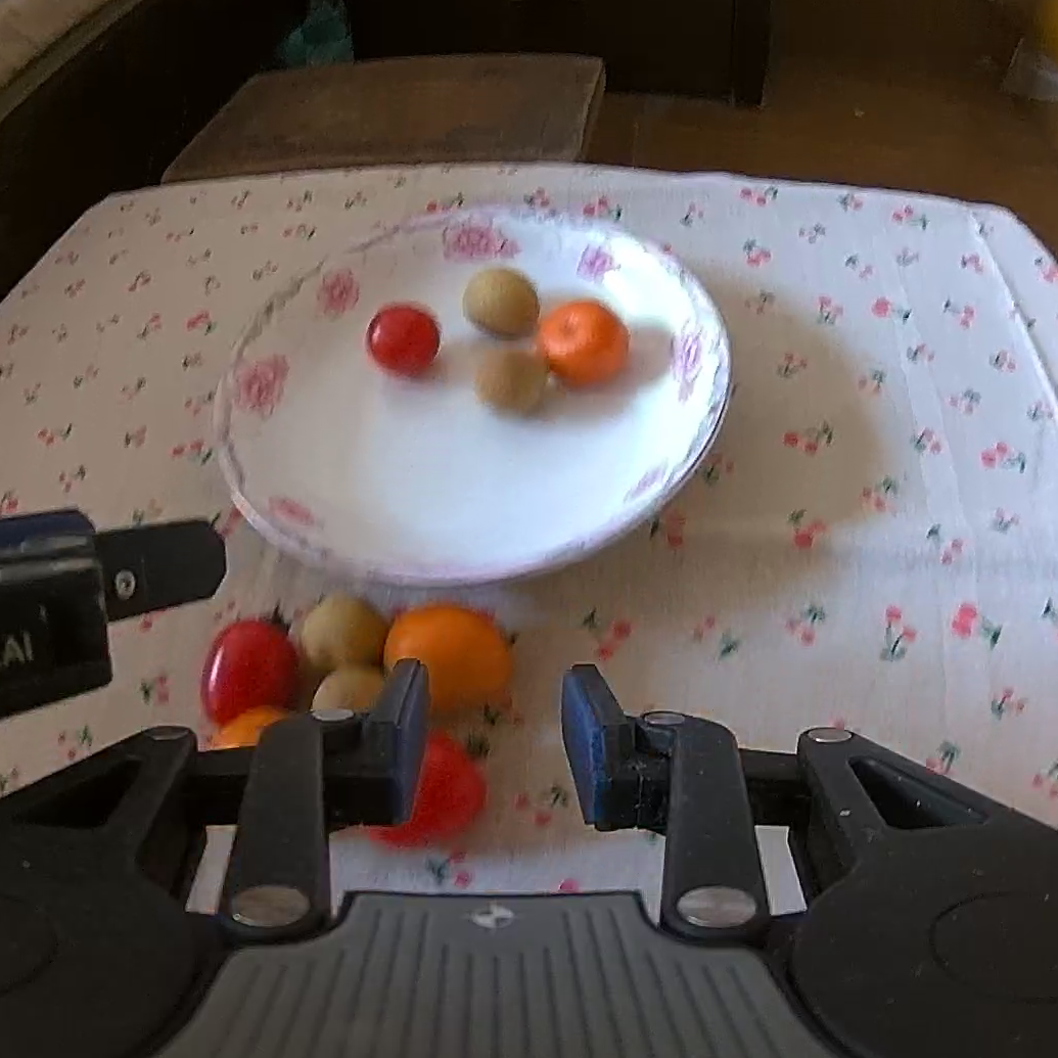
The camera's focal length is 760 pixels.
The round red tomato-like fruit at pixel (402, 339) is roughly 1.1 in across.
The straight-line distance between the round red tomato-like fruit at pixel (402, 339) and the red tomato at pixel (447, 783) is 6.6 in.
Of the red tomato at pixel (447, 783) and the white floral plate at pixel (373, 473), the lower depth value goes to the red tomato.
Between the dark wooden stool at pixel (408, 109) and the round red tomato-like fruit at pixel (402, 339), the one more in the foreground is the round red tomato-like fruit.
